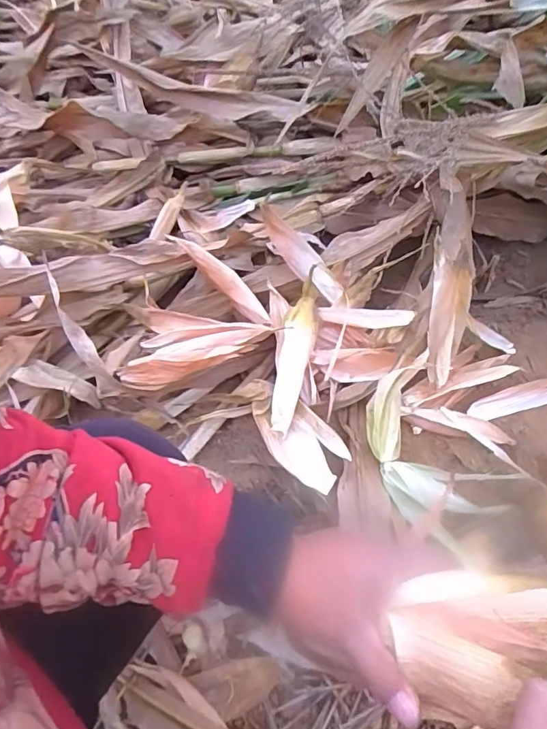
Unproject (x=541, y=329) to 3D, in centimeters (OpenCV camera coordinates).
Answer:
(50.1, -6.6, 88.3)

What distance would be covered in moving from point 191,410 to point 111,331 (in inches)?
9.51

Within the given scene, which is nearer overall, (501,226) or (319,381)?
(319,381)

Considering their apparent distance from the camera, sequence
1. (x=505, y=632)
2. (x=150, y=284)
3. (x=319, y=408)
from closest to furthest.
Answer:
(x=505, y=632) → (x=319, y=408) → (x=150, y=284)

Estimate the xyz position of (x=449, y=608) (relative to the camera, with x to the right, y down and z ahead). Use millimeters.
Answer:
(104, 144, 282)

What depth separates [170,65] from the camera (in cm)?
107.0

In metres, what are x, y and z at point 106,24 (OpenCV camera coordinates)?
(-0.363, -0.744, 1.076)

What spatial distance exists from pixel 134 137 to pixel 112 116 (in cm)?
5.7

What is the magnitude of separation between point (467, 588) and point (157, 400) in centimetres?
58.2

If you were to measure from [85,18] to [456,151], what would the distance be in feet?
3.112

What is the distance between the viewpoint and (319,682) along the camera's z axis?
2.057 feet

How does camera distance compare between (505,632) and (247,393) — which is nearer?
(505,632)

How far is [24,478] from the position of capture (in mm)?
282

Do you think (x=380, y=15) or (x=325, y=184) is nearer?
(x=380, y=15)

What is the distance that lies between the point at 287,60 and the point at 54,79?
674mm

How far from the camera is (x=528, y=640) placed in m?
0.252

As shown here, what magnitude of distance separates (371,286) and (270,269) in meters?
0.177

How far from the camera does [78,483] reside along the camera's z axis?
0.290 metres

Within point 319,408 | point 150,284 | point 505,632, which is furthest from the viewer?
point 150,284

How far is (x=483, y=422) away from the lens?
73.1cm

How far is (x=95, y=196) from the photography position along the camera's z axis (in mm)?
1022

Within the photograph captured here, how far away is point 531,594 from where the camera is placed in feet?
0.866

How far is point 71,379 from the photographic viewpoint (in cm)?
78.8
